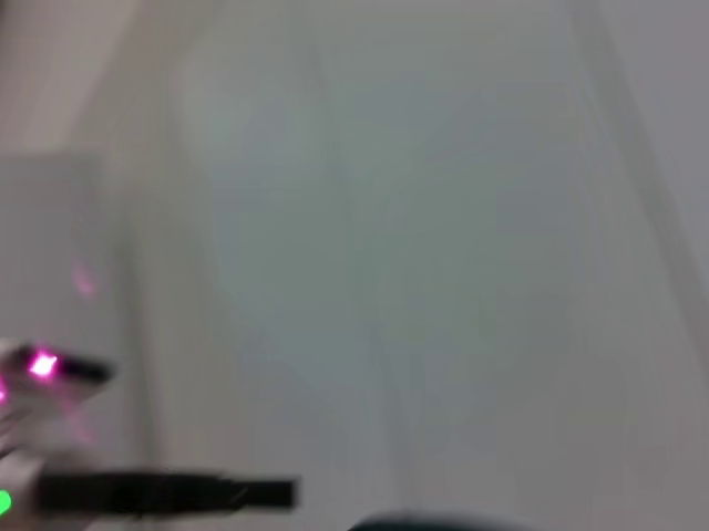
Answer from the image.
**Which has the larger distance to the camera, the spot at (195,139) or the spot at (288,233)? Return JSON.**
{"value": "spot at (195,139)"}

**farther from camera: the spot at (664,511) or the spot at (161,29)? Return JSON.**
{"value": "spot at (161,29)"}

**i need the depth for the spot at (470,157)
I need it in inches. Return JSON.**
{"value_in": 24.2}

